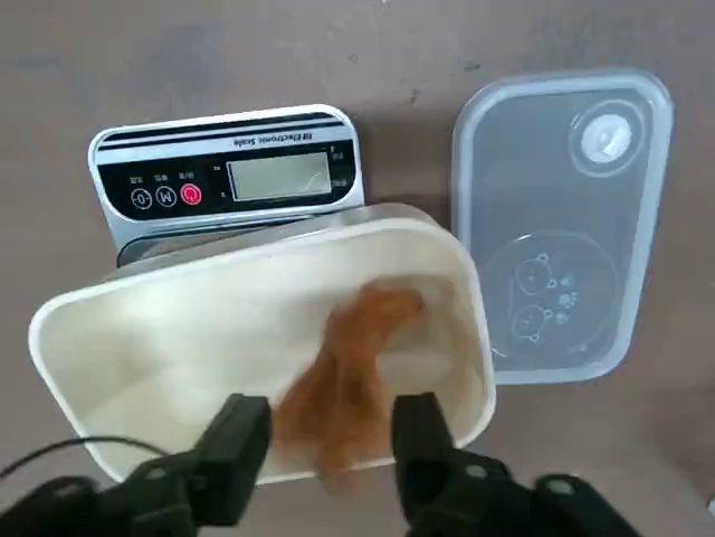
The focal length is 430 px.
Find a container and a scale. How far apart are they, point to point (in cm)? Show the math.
Container: pixel (560, 153), depth ≈ 23.8 cm
Scale: pixel (182, 184), depth ≈ 23.5 cm
Offset across the image ≈ 20.9 cm
Depth offset = 23.8 − 23.5 = 0.3 cm
Straight-line distance = √(offset across the image² + depth offset²) = √(20.9² + 0.3²) = 20.9 cm
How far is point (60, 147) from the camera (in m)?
0.246
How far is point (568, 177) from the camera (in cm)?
24.3
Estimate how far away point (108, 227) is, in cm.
26.5
